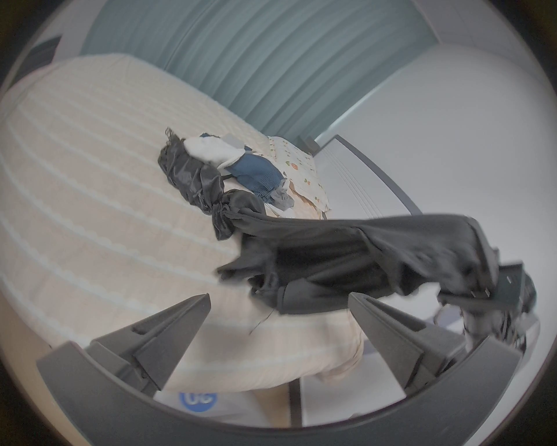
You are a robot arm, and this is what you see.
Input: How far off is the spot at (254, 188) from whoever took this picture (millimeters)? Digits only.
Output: 525
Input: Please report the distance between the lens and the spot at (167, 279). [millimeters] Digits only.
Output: 208
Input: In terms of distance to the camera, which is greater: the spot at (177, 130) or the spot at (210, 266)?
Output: spot at (177, 130)
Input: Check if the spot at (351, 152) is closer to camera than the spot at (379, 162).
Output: no
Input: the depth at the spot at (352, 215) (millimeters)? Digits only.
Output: 755
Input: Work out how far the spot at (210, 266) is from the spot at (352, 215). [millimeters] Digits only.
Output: 725
